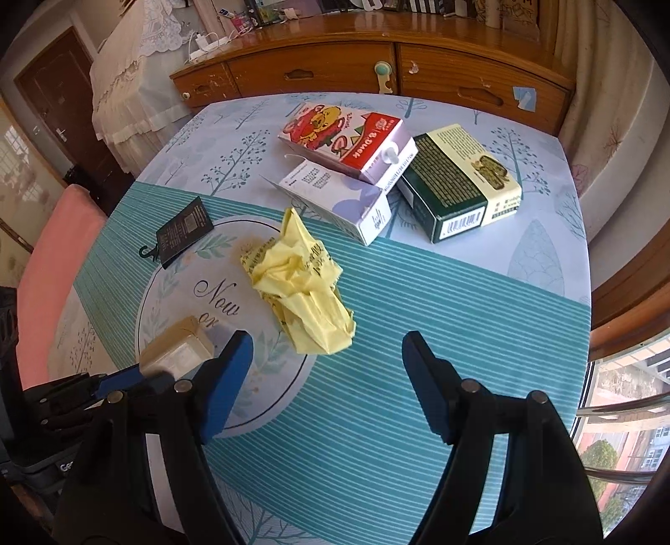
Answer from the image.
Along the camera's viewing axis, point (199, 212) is 260 mm out.
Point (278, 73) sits 518 mm from the camera.
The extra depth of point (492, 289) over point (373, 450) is 31 mm.
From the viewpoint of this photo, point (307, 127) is 216 mm away.
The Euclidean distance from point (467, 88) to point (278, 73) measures 451 mm.
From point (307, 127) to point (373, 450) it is 263 mm.
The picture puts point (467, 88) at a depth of 343 mm.
